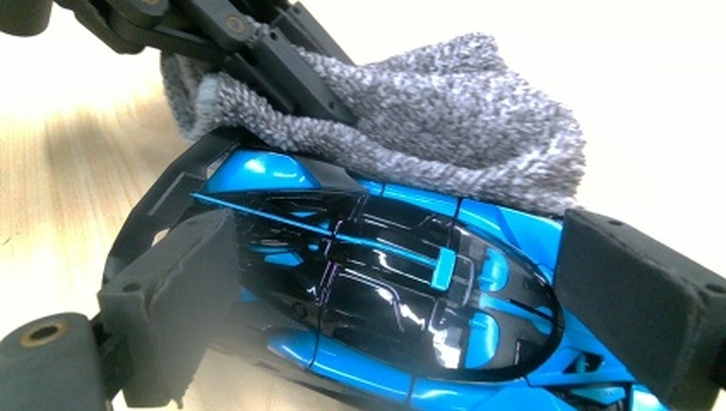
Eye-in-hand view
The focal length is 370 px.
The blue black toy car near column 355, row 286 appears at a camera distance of ninety-one millimetres.
